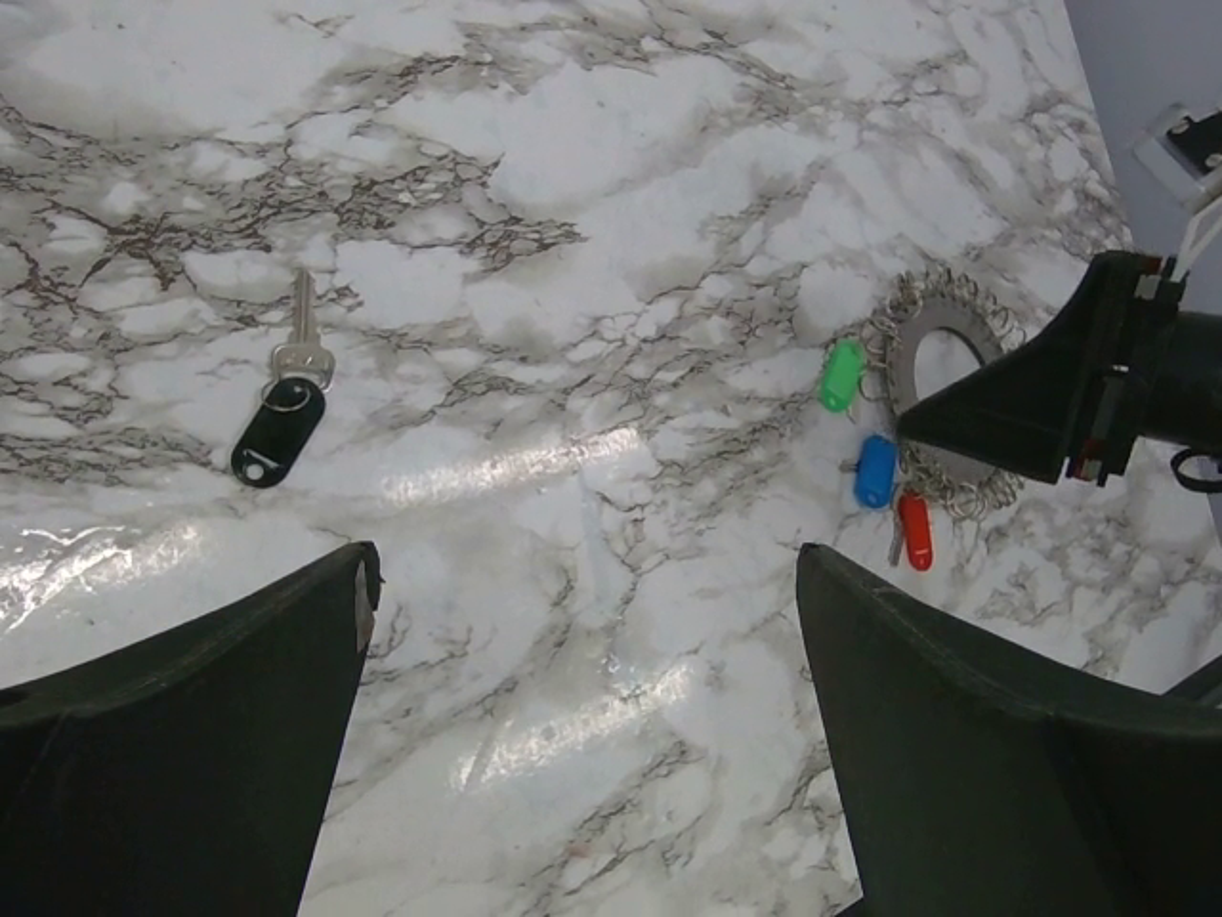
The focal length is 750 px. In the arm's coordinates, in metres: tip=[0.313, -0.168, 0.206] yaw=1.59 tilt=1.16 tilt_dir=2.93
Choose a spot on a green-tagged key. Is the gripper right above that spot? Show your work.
Green-tagged key: pixel (846, 363)
Going straight down, the gripper lands at: (389, 605)
Error right in the picture ≈ 0.262 m
Error up in the picture ≈ 0.149 m
Picture right, in the arm's axes = (cos(yaw), sin(yaw)) = (cos(1.59), sin(1.59)) = (-0.019, 1.000)
Picture up, in the arm's axes = (-sin(yaw), cos(yaw)) = (-1.000, -0.019)
Move = error right × picture right + error up × picture up = 0.262 × (-0.019, 1.000) + 0.149 × (-1.000, -0.019) = (-0.154, 0.259) m
New position = tip + move = (0.313, -0.168) + (-0.154, 0.259) = (0.159, 0.091) m
Length of the move = √((-0.154)² + 0.259²) = 0.301 m
Lined up (within 0.02 m)? 0.301 ≥ 0.02, so no
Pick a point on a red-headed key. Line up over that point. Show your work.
Red-headed key: pixel (913, 511)
Going straight down, the gripper lands at: (389, 605)
Error right in the picture ≈ 0.311 m
Error up in the picture ≈ 0.063 m
Picture right, in the arm's axes = (cos(yaw), sin(yaw)) = (cos(1.59), sin(1.59)) = (-0.019, 1.000)
Picture up, in the arm's axes = (-sin(yaw), cos(yaw)) = (-1.000, -0.019)
Move = error right × picture right + error up × picture up = 0.311 × (-0.019, 1.000) + 0.063 × (-1.000, -0.019) = (-0.069, 0.310) m
New position = tip + move = (0.313, -0.168) + (-0.069, 0.310) = (0.244, 0.142) m
Length of the move = √((-0.069)² + 0.310²) = 0.318 m
Already lined up (within 0.02 m)? 0.318 ≥ 0.02, so no
